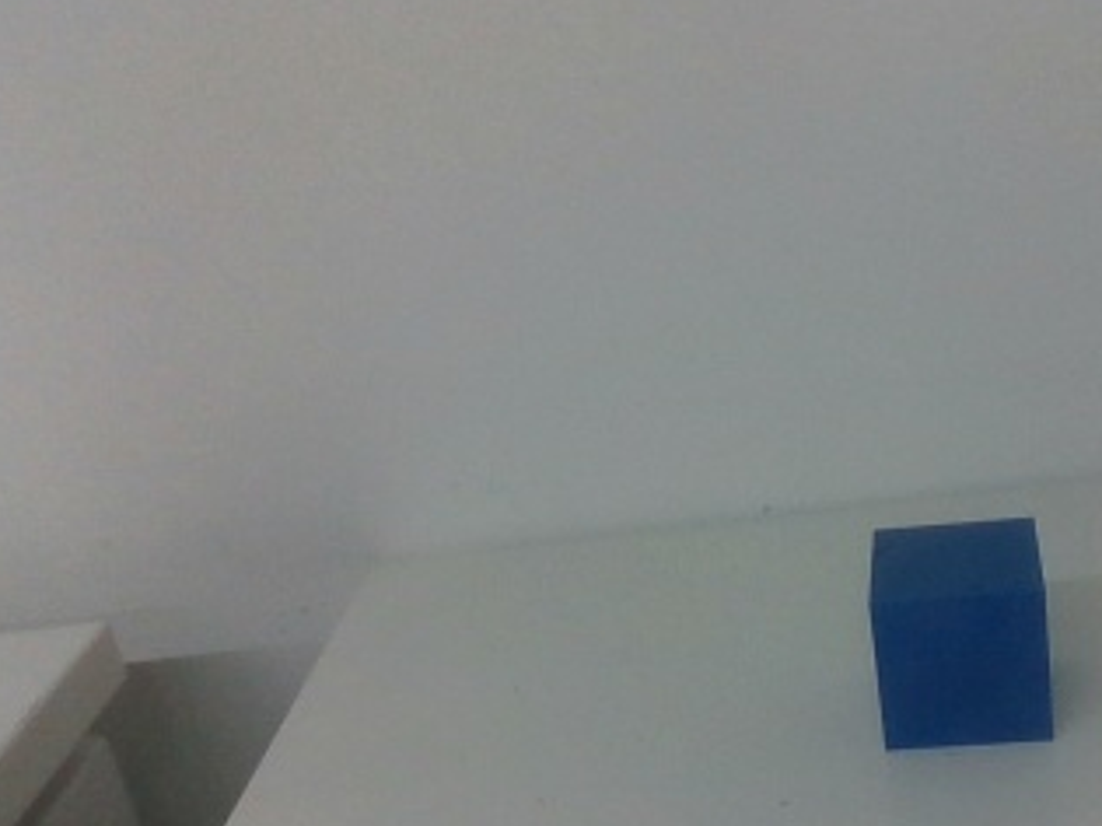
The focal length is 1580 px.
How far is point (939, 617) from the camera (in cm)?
45.2
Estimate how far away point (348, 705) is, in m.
0.567
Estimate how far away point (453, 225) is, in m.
0.613
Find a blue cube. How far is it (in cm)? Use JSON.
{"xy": [956, 593], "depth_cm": 44.8}
